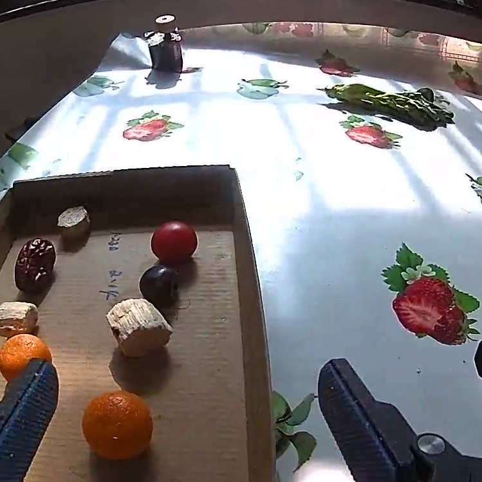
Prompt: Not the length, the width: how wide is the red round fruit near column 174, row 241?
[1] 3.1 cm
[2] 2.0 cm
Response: [1]

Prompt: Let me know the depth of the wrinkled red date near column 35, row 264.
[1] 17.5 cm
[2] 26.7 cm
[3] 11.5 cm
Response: [2]

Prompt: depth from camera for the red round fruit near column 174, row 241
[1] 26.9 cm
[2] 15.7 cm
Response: [1]

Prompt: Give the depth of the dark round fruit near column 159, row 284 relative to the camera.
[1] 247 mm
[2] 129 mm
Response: [1]

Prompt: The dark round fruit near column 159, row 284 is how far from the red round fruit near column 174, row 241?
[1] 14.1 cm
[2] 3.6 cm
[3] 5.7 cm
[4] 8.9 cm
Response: [2]

